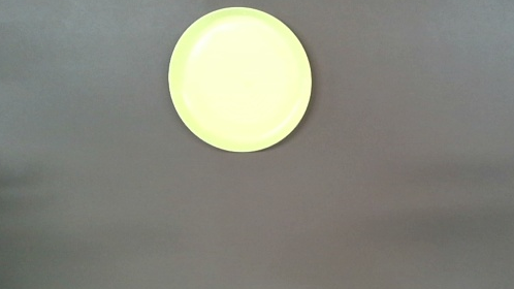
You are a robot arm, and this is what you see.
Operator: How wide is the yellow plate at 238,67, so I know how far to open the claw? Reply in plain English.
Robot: 18.7 centimeters or so.
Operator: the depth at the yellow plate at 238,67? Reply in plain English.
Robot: Roughly 52.9 centimeters.
